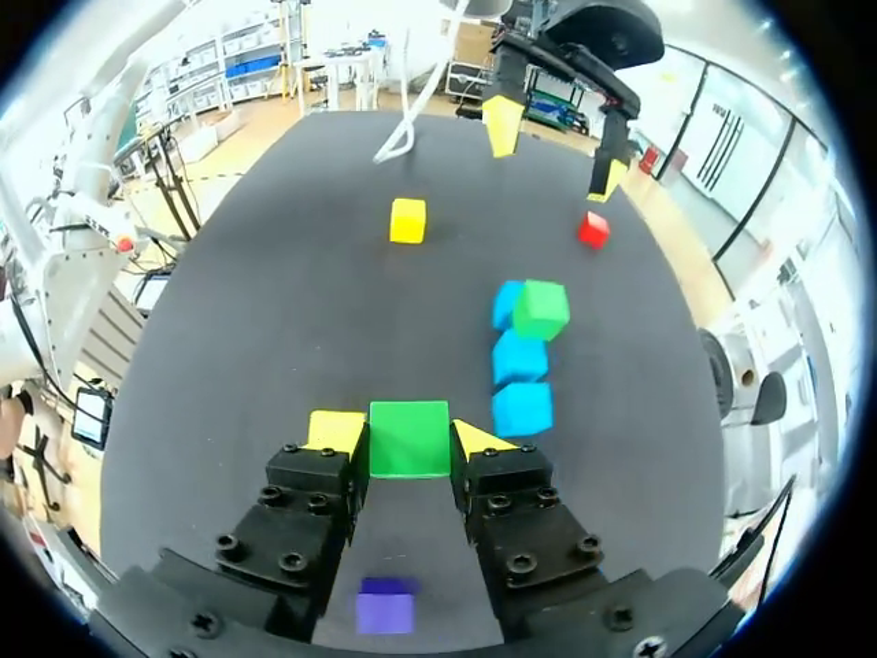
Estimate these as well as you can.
Suppose the wrist-camera picture is spun 180 degrees. Of the green cube at <409, 432> or the yellow cube at <409, 211>, which ends up closer to the image's top? the green cube
If a gradient fades the image to black at its top edge, which of the end blue cube at <522, 405> or the yellow cube at <409, 211> would be dimmed more? the yellow cube
